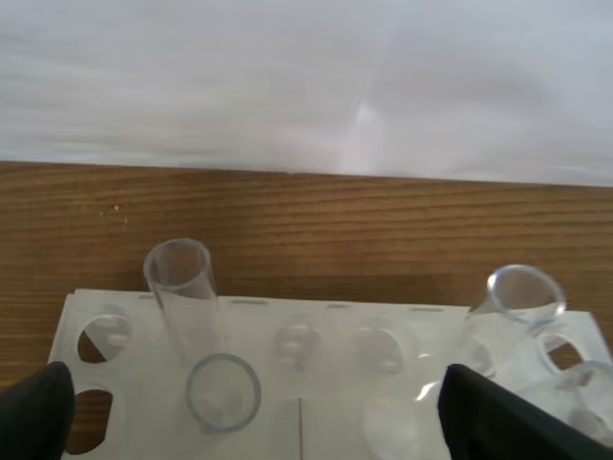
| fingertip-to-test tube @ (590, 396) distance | 11.2 cm |
